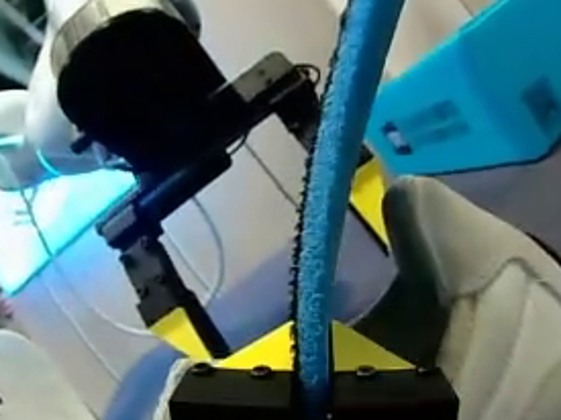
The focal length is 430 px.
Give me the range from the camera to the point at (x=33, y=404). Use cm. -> 13.1
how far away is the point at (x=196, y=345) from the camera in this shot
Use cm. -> 19.1
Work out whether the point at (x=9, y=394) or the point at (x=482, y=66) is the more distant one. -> point at (x=482, y=66)
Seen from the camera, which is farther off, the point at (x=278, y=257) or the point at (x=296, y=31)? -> point at (x=296, y=31)
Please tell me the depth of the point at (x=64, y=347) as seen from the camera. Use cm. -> 181.3
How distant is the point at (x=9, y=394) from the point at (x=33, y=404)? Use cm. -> 1.0
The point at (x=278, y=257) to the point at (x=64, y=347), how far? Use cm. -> 154.3
